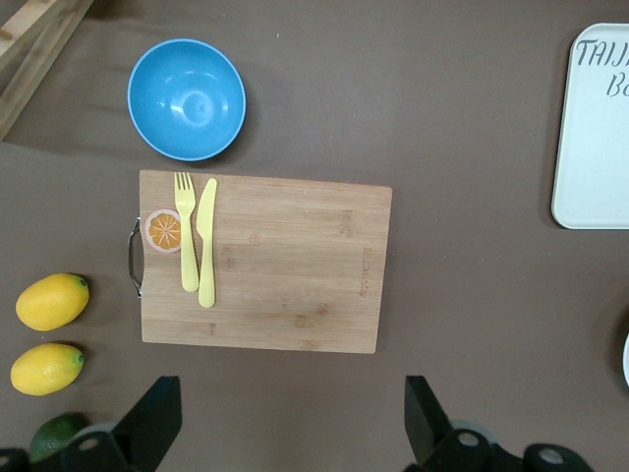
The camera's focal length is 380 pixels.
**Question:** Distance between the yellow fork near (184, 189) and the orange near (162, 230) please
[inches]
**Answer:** The estimated distance from the orange near (162, 230) to the yellow fork near (184, 189) is 2.4 inches.

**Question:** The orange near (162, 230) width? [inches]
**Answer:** The orange near (162, 230) has a width of 1.8 inches.

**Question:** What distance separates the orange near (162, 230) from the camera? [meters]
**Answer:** Measured from the camera, the orange near (162, 230) is 0.496 meters away.

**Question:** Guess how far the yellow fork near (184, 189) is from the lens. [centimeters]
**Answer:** The distance between the lens and the yellow fork near (184, 189) is 48.7 centimeters.

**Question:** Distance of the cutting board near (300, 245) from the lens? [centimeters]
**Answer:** From the viewpoint of this photo, the cutting board near (300, 245) is 51.1 centimeters away.

